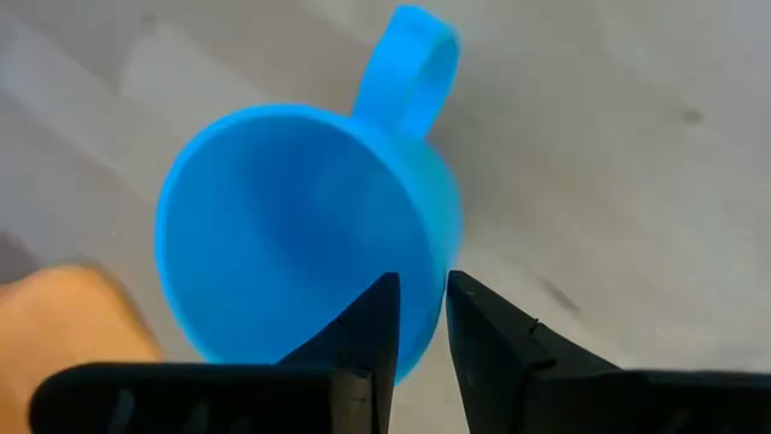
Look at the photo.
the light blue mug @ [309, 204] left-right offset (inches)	left 1.7
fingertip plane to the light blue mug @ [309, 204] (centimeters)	5.4
